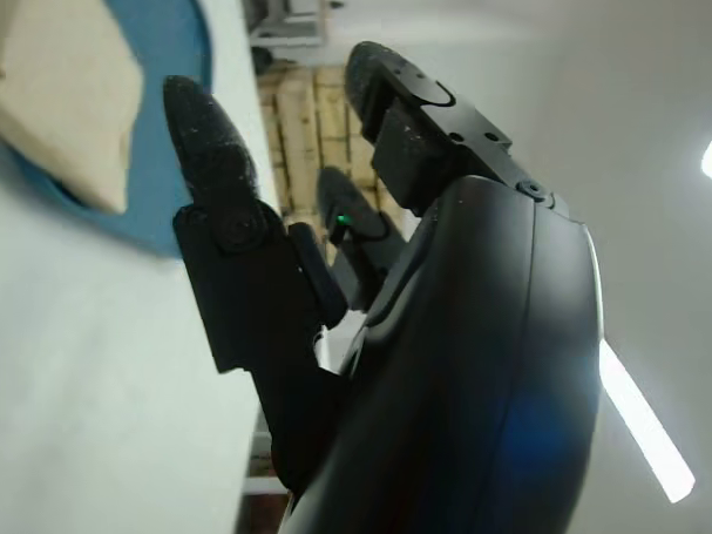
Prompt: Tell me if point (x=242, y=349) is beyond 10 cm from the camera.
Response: no

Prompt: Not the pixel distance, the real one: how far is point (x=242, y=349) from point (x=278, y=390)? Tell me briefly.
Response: Roughly 1.1 cm in a straight line.

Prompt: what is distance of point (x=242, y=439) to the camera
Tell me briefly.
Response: Estimated at 40.6 cm.

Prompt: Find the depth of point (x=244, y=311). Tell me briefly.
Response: 7.3 cm from the camera.

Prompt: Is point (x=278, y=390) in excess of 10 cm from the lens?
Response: no

